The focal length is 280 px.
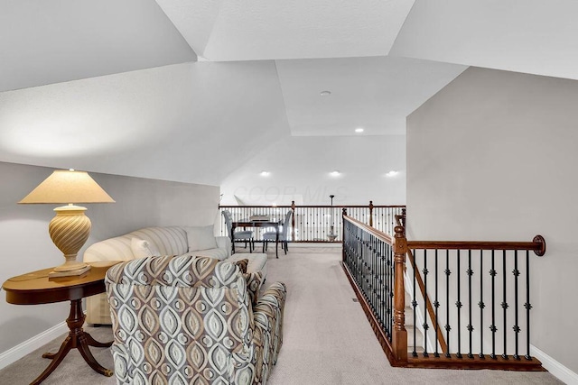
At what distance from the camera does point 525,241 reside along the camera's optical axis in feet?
7.70

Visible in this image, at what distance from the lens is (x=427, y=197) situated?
13.4 feet

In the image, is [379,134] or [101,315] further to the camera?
[379,134]

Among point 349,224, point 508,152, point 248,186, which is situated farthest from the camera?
point 248,186

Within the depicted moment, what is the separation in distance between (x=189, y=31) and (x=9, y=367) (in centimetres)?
293

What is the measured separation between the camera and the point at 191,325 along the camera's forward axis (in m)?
1.56

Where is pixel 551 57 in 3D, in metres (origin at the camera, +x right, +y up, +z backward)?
(1.34, 0.69, -1.42)

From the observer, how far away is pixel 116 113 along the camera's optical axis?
2.48 metres

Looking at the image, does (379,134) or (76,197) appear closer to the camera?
(76,197)

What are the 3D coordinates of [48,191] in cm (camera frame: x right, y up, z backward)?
(-173, 1, -200)

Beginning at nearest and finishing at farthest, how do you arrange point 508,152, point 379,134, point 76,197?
1. point 76,197
2. point 508,152
3. point 379,134

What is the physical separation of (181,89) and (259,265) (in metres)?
2.45

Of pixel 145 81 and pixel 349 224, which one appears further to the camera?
pixel 349 224

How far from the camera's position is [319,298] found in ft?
11.9

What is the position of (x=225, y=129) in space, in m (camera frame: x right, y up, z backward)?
(-1.01, 1.01, -4.44)

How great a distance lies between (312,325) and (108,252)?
87.5 inches

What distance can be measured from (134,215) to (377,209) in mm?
8064

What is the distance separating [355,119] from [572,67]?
13.3 ft

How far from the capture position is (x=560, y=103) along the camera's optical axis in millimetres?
2031

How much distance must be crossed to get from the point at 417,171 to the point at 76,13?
4.42 m

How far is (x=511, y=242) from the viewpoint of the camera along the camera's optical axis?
2.21m

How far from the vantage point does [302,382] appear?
197 cm

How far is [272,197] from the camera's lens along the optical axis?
33.1ft
